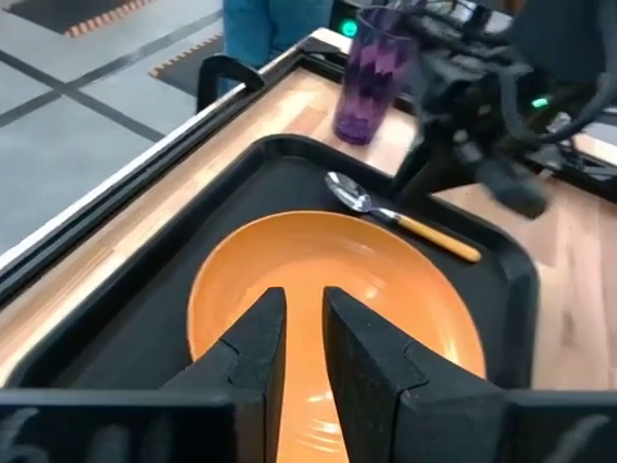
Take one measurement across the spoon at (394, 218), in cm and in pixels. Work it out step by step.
Physical size ≈ 18.9 cm
Edge pixels: (325, 179), (472, 262)
Size in pixels = sqrt((472 - 325)^2 + (262 - 179)^2) = 169 px
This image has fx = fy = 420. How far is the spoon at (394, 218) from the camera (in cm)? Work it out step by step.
Distance from the camera = focal length * physical size / size in pixels = 420 * 18.9 / 169 = 47.0 cm
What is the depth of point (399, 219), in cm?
48.4
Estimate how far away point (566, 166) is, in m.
0.608
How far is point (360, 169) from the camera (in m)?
0.519
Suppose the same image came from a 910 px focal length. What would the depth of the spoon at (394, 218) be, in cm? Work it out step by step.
Distance from the camera = focal length * physical size / size in pixels = 910 * 18.9 / 169 = 101.8 cm
